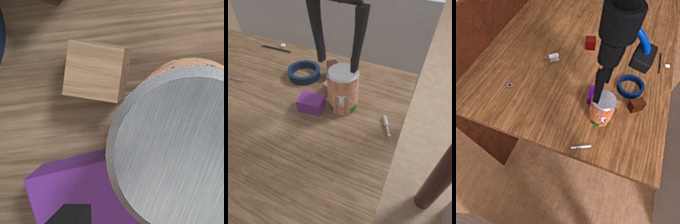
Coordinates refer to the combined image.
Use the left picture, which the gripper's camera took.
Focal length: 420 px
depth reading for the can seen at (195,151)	16.5 cm
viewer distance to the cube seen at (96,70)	24.6 cm
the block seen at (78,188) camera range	25.6 cm
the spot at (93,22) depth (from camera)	27.4 cm
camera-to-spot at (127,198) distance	17.3 cm
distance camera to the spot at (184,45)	26.6 cm
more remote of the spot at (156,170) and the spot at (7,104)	The spot at (7,104)
